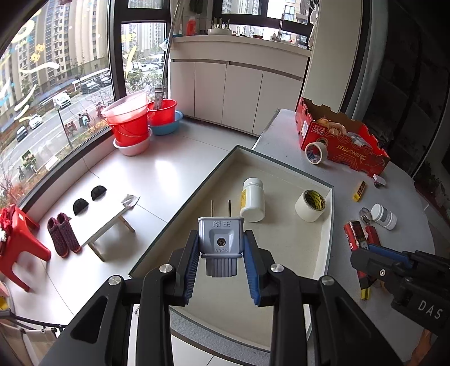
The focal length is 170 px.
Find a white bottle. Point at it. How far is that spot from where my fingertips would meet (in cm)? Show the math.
Where the fingertips would meet: pixel (220, 237), depth ~ 13.1 cm
White bottle: pixel (252, 205), depth ~ 22.9 cm
Ahead = object depth - fingertip depth = 22.9 - 13.1 = 9.8 cm
Right of the fingertips ~ 4.2 cm
Down from the fingertips ~ -1.8 cm
Straight-line distance = sqrt(ahead**2 + right**2 + down**2) = sqrt(9.8**2 + 4.2**2 + (-1.8)**2) = 10.8 cm
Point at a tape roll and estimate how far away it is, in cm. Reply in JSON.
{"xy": [306, 210], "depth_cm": 24.5}
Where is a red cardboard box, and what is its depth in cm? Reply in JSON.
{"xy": [311, 130], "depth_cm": 36.6}
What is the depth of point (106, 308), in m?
0.047
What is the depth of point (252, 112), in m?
1.240
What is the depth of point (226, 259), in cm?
10.7
